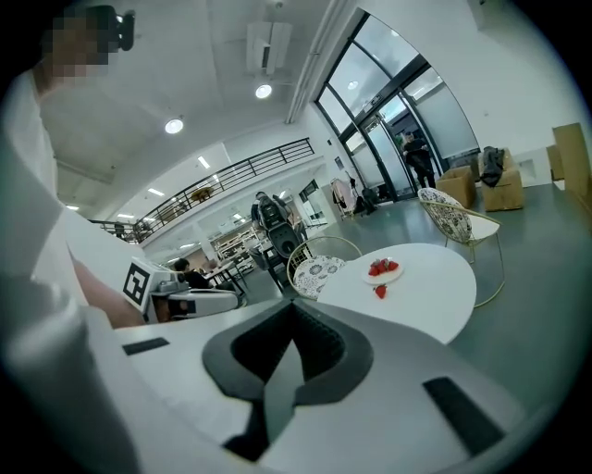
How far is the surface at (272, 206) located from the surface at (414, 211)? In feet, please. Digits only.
9.6
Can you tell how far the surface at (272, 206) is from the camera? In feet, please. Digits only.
5.7
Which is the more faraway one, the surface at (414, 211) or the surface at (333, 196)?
surface at (333, 196)
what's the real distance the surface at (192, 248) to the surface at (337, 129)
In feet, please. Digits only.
21.7
